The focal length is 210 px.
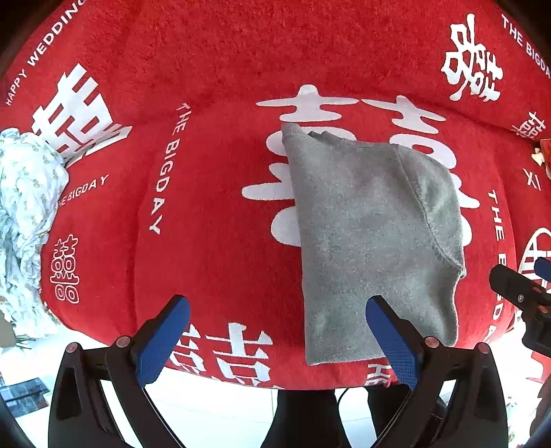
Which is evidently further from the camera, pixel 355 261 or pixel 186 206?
pixel 186 206

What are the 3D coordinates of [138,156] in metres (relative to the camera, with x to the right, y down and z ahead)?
(-0.313, -0.178, 0.384)

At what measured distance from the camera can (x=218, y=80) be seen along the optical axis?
294 millimetres

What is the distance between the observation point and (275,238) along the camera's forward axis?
0.284 m

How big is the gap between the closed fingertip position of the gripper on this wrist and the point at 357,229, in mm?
129

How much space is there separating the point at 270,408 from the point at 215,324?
0.952 meters

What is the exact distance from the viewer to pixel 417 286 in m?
0.201

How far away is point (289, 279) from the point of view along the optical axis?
273 mm

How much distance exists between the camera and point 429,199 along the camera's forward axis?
0.707 feet

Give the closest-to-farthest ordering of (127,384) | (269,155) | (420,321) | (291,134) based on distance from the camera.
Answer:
(127,384) → (420,321) → (291,134) → (269,155)

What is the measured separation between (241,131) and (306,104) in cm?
13.0

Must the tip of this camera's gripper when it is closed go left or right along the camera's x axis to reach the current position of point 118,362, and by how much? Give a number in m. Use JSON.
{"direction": "left", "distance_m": 0.063}

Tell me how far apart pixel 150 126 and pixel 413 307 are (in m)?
0.612

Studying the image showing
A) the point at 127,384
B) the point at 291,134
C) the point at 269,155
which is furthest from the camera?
the point at 269,155

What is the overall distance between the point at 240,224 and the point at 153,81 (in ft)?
1.066

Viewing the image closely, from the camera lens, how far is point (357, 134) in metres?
0.303

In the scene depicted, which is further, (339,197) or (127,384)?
(339,197)

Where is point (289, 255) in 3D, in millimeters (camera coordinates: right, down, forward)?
(17, 27, 278)

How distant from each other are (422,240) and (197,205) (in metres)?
0.323

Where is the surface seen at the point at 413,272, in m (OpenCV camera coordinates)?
(0.157, 0.043, 0.205)

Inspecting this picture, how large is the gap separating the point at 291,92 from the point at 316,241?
305mm

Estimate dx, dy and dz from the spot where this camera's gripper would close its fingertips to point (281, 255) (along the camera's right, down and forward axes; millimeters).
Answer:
(6, -7, 149)

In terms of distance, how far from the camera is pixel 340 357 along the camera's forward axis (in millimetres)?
209

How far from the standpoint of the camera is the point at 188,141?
359 mm

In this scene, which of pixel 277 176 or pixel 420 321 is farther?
pixel 277 176

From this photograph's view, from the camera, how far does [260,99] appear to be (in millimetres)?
351

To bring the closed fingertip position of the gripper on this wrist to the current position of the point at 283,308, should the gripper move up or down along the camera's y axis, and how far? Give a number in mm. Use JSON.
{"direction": "down", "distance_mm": 62}
